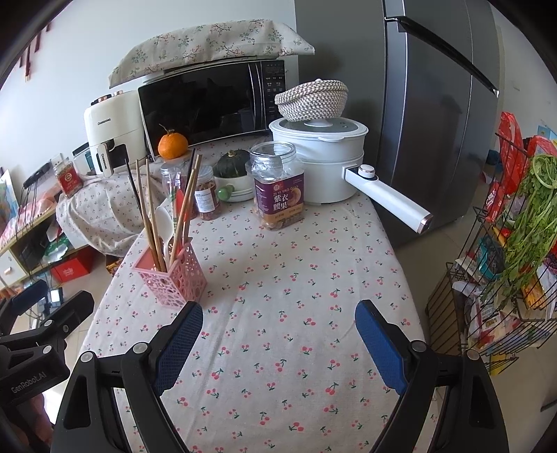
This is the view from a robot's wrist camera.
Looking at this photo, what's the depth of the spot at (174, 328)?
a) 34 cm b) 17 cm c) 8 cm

c

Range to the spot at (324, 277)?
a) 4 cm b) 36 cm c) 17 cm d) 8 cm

b

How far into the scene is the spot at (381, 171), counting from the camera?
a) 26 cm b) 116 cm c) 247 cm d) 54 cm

d

